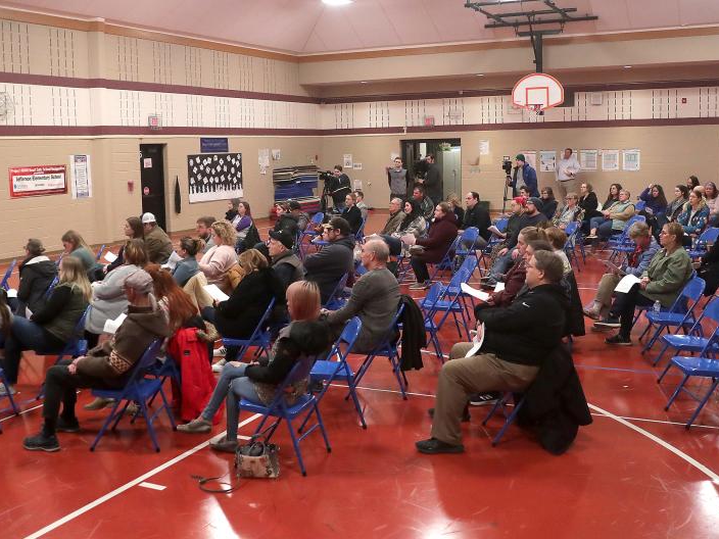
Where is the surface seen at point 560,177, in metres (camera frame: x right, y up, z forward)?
(4.94, 2.27, 20.40)

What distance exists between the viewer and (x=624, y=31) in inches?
722

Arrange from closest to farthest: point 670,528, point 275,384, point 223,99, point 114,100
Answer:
point 670,528, point 275,384, point 114,100, point 223,99

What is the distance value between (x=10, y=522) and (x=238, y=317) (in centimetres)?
259

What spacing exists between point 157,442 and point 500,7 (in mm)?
14840

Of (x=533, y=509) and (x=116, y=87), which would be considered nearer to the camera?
(x=533, y=509)

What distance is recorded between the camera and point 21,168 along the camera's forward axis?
14.7 meters

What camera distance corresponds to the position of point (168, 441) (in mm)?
5596

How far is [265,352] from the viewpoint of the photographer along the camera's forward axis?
725cm

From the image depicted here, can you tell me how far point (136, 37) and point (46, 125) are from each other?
2.91 m

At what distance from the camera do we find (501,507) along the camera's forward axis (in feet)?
14.7

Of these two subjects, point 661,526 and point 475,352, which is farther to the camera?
point 475,352

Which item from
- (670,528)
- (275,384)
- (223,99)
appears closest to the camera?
(670,528)

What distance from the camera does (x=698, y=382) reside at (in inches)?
265

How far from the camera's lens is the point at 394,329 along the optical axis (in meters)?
6.33

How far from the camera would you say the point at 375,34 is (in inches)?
804

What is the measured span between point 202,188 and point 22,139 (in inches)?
195

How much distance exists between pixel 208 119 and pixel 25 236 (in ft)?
18.5

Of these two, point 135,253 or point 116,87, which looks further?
point 116,87

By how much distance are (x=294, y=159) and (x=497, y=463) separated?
708 inches

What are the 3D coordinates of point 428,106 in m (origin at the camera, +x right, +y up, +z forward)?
(1.84, 4.34, 22.20)

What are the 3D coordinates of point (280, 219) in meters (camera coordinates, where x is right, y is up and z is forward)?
(-1.12, 0.70, 11.88)

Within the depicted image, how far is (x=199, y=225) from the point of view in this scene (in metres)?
9.91
